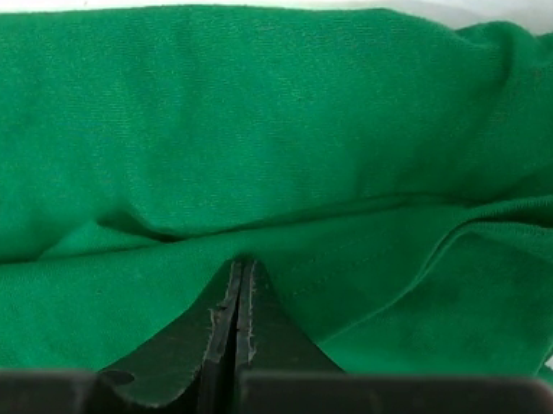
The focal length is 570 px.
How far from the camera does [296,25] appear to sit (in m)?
0.138

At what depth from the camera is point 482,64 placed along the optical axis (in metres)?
0.130

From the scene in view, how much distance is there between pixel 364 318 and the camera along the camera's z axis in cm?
14.8

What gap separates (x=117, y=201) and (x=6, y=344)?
1.85 inches

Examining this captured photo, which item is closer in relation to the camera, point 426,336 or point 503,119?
point 503,119

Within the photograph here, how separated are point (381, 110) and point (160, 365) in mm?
87

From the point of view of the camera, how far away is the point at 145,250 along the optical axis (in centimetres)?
15.0

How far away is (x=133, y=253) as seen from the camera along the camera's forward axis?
150 millimetres

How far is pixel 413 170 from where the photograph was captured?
14.6cm

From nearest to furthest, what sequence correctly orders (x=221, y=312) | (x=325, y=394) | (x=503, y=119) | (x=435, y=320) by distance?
(x=325, y=394) < (x=221, y=312) < (x=503, y=119) < (x=435, y=320)

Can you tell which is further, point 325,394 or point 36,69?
point 36,69

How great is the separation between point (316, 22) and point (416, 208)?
5.3 centimetres

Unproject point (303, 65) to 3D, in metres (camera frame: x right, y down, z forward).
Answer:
(0.007, -0.035, 0.139)

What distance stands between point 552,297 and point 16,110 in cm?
14.9

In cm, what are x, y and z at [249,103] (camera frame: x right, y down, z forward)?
(-0.7, -2.7, 14.5)

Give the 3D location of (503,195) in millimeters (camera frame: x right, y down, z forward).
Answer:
(54, -3, 137)

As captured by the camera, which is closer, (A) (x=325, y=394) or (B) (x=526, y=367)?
(A) (x=325, y=394)

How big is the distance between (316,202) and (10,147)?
8.6cm

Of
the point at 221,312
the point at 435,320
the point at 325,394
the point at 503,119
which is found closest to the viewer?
the point at 325,394

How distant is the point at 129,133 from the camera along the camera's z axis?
0.149m

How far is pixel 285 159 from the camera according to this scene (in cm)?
14.9

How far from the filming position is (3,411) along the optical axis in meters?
0.032

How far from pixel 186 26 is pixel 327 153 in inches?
1.87
